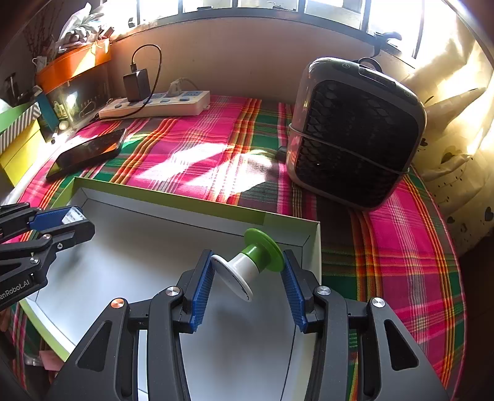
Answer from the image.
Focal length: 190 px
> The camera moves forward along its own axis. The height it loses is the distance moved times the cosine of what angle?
around 41 degrees
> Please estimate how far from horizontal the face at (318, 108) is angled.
around 84 degrees
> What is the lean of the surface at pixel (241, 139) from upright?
around 90 degrees
